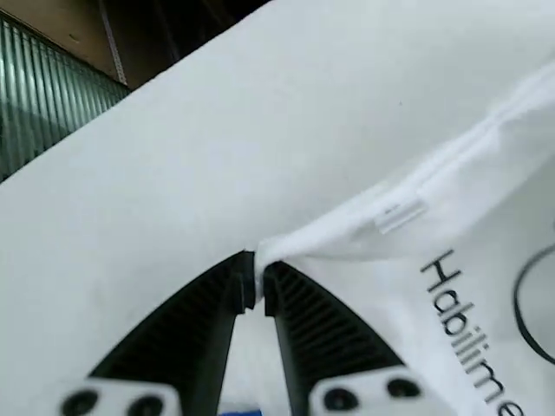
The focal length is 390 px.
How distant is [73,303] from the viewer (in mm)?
331

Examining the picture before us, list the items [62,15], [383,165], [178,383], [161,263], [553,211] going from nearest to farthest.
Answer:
1. [178,383]
2. [553,211]
3. [383,165]
4. [161,263]
5. [62,15]

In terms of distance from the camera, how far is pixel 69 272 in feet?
1.119

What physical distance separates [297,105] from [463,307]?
0.175 metres

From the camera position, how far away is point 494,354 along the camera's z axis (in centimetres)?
20.5

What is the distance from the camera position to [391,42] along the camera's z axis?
275 millimetres

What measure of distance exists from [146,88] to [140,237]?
0.138 metres

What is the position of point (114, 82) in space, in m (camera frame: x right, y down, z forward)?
(-0.433, -0.333, 1.045)

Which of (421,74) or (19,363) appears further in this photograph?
(19,363)

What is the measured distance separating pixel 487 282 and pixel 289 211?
0.421ft

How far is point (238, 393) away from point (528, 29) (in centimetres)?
29.6

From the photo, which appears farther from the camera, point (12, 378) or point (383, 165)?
point (12, 378)

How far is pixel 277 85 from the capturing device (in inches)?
11.95

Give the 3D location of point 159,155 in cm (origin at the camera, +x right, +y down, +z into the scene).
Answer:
(-9.9, -4.5, 33.3)

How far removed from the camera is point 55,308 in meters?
0.337

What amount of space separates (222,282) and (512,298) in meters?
0.172

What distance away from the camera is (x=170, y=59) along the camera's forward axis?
1.295m

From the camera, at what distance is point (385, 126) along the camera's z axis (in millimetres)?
263

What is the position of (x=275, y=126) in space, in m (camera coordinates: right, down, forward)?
(-0.001, -0.061, 0.296)

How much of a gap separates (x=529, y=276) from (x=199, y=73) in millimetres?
283

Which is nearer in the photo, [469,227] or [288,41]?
[469,227]

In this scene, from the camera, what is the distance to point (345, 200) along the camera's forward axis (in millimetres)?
262

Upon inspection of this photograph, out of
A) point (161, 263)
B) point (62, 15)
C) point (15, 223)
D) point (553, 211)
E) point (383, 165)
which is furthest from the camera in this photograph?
point (62, 15)
